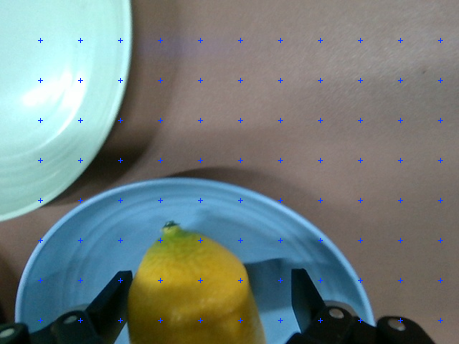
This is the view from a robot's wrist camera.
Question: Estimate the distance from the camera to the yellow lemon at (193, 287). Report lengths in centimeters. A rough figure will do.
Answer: 12

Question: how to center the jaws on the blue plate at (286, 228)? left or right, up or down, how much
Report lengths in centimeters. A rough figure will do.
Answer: 4 right, 3 up

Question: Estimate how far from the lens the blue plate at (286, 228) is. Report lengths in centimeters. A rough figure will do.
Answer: 14

